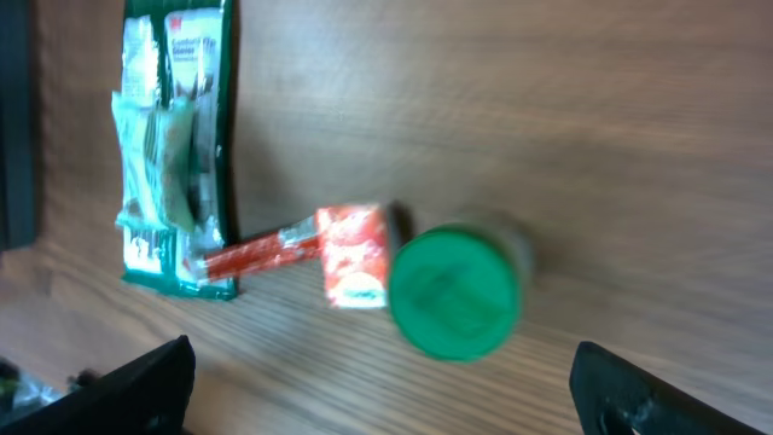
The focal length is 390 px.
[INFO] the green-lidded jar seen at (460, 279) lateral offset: Right 36 mm.
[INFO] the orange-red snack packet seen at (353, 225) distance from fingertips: 177 mm.
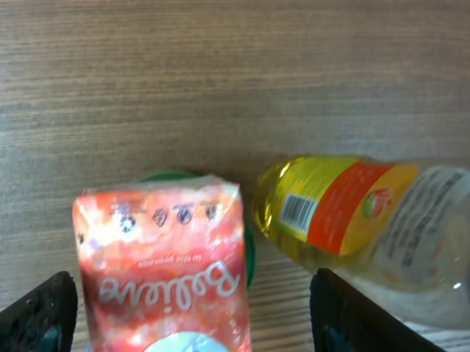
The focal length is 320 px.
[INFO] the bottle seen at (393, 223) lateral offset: Right 64 mm.
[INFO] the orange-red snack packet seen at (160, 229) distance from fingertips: 21 mm.
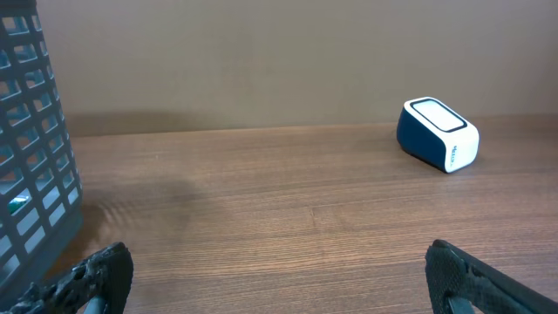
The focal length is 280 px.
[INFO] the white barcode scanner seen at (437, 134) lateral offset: Right 251 mm.
